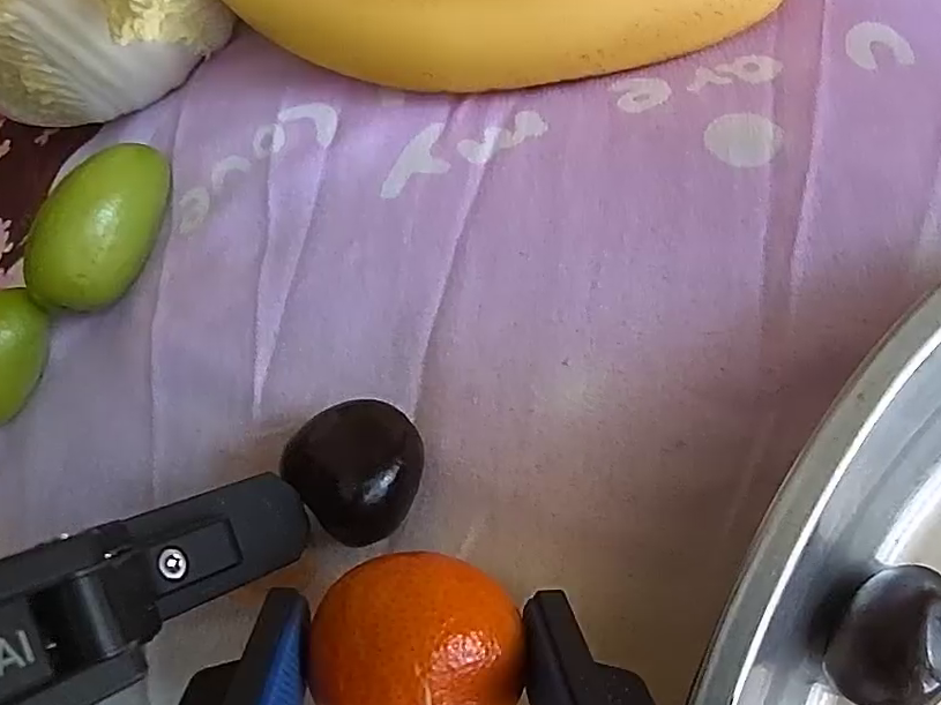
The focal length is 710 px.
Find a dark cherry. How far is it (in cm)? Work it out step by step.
Pixel: (352, 459)
Edge pixels: (318, 414), (403, 520)
Span in pixels = √((403 - 318)² + (520 - 414)²) = 136 px
Real span ≈ 2.8 cm
Distance from the camera = focal length × real span / span in pixels = 710 × 2.8 / 136 = 14.6 cm
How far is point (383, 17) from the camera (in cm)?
16.4
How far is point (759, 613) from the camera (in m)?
0.097
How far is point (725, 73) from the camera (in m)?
0.158
